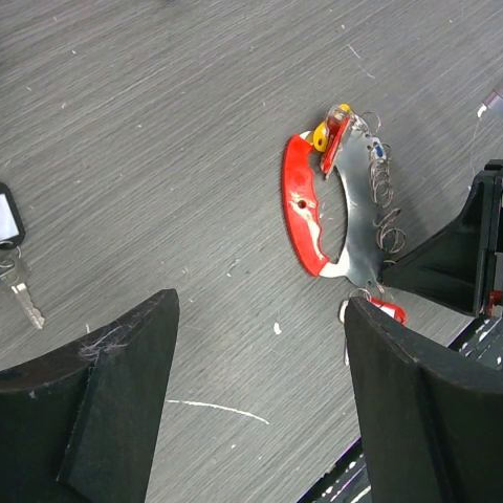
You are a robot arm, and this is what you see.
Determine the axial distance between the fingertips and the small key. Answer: 7.6 cm
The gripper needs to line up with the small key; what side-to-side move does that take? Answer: 16.9 cm left
